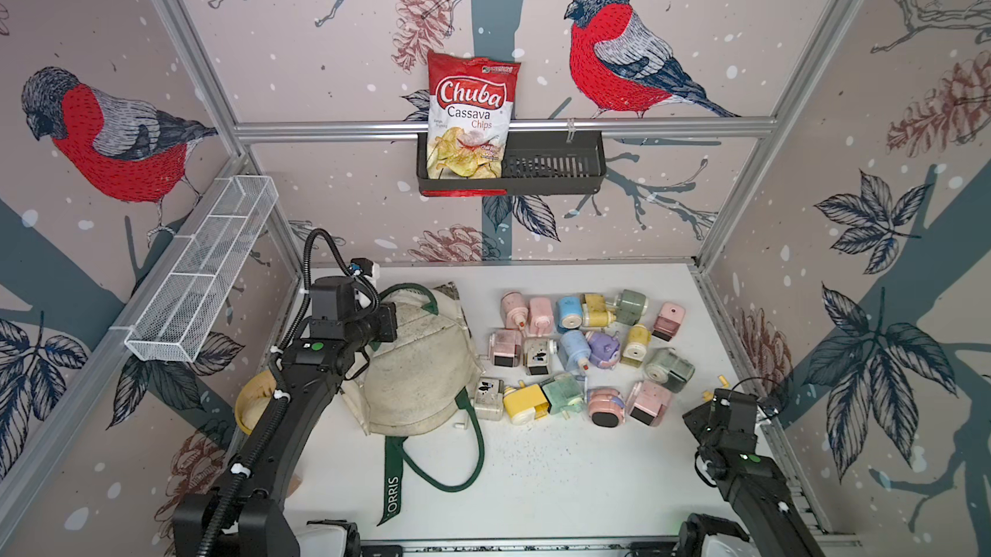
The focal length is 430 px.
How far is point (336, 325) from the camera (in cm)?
61.7
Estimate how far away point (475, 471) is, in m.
0.841
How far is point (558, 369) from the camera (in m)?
1.005
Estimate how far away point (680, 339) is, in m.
1.044
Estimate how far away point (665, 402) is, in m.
0.903
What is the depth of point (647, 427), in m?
0.914
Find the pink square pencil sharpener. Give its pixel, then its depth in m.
(668, 319), 1.031 m
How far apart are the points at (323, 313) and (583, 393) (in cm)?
58.2
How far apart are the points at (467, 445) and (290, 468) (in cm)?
47.6
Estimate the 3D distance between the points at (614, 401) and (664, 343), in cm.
26.6
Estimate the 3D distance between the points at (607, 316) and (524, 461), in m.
0.415
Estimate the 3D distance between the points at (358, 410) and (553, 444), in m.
0.413
